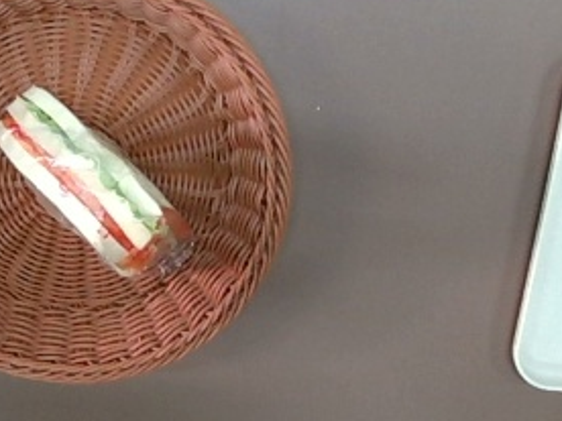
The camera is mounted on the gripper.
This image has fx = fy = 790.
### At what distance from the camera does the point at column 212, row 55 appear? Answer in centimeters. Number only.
51.0

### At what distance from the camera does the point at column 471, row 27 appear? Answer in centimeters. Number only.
56.9

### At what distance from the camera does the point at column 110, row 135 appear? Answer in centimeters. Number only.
53.9

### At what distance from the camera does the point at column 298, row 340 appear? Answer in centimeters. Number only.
62.0

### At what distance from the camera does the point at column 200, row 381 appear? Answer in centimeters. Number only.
61.9

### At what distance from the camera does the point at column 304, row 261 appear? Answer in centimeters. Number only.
60.2

